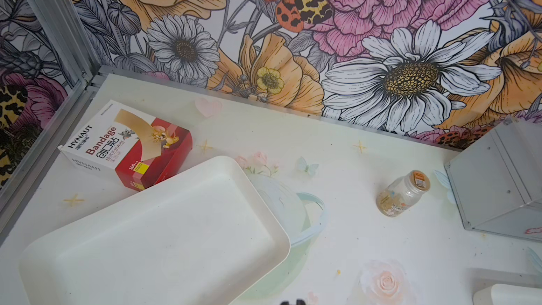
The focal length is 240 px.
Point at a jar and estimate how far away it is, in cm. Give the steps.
Pixel: (403, 192)
Edge pixels: (381, 212), (425, 174)
Size in the image = sqrt((425 - 381)^2 + (212 - 174)^2) = 58 px
True size ≈ 10.2 cm
Distance from the camera = focal length * true size / size in the image = 240 * 10.2 / 58 = 42.2 cm
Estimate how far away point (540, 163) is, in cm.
39.2
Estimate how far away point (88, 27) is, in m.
0.430
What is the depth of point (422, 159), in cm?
57.3
